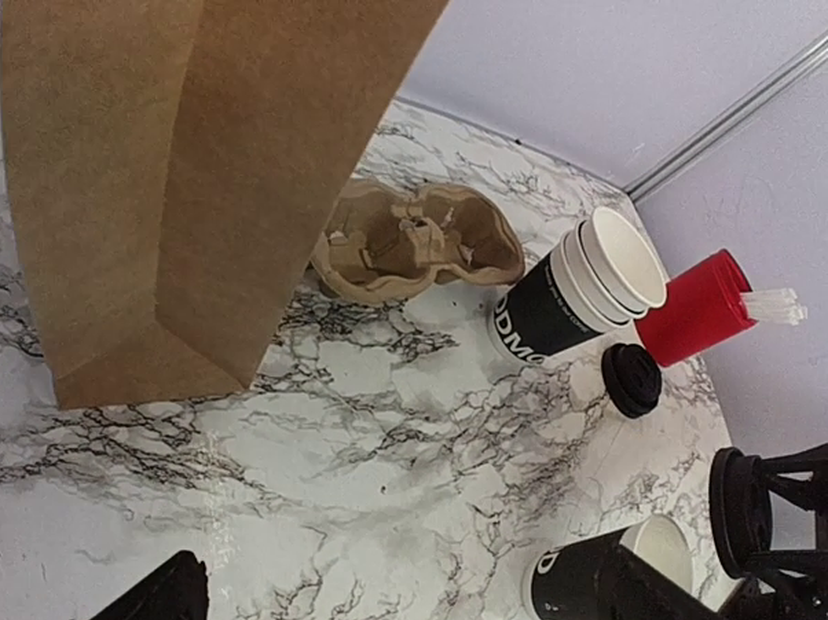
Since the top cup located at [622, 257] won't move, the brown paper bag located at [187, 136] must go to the right in the image to meet it.
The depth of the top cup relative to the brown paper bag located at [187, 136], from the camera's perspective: farther.
